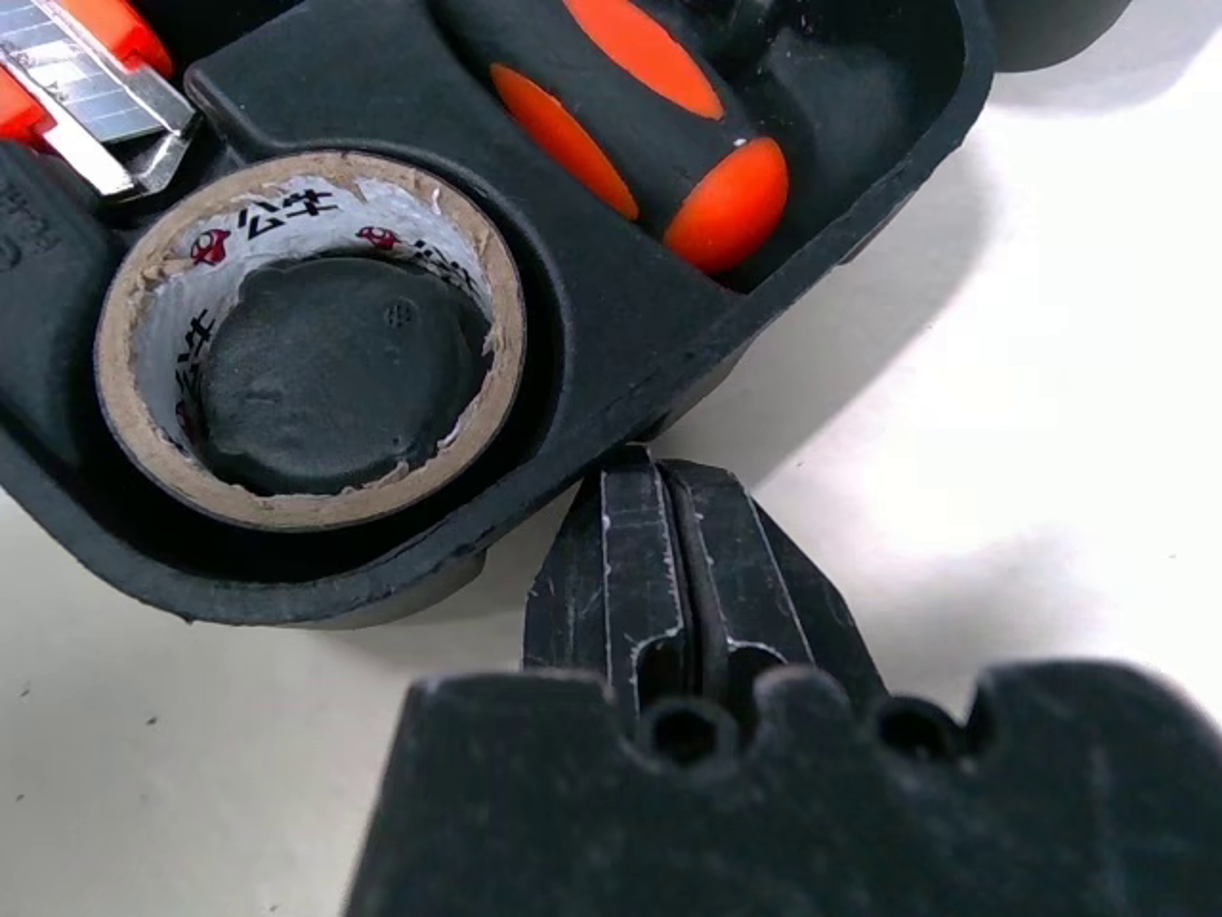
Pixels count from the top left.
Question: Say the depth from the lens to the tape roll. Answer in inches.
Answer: That's 4.1 inches.

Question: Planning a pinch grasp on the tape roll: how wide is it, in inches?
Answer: Best guess: 2.1 inches.

